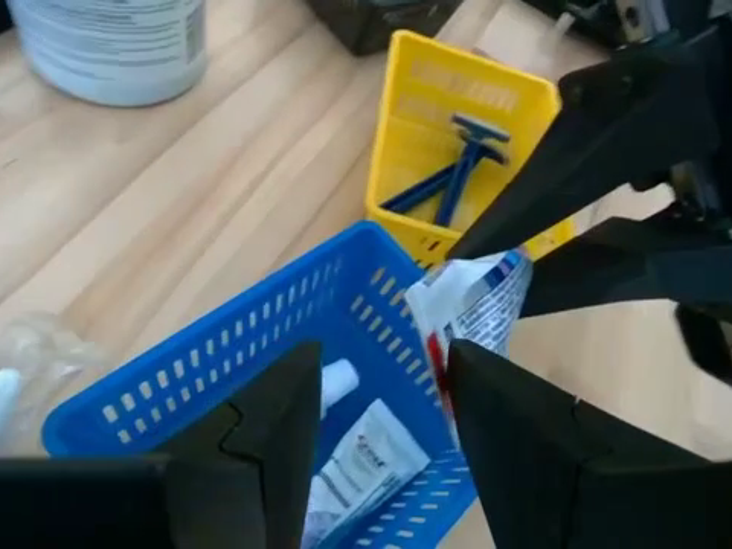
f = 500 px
1. What's the straight distance from the spot at pixel (x=571, y=162) over to the yellow bin at (x=461, y=107)? I need it in centimetres.
21.1
2. Depth of the spot at pixel (x=490, y=383) from the viewer? I need it in centimetres.
8.2
3. Which is closer: the spot at pixel (x=539, y=523), the spot at pixel (x=571, y=162)?
spot at pixel (x=539, y=523)
4. Estimate the true distance between the spot at pixel (x=113, y=299) and the spot at pixel (x=272, y=468). I need it in centimetres.
20.0
5. Is the spot at pixel (x=113, y=299) or is the yellow bin at (x=461, y=107) the farther one from the camera?
yellow bin at (x=461, y=107)
6. Depth comparison between the spot at pixel (x=272, y=468) and the spot at pixel (x=517, y=278): which is farther?
spot at pixel (x=517, y=278)
